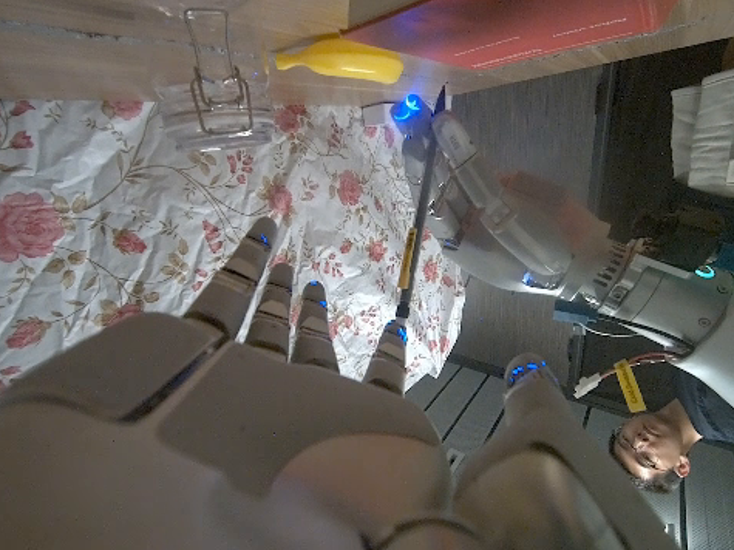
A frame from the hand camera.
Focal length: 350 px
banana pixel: (337, 61)
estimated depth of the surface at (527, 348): 218.9 cm.
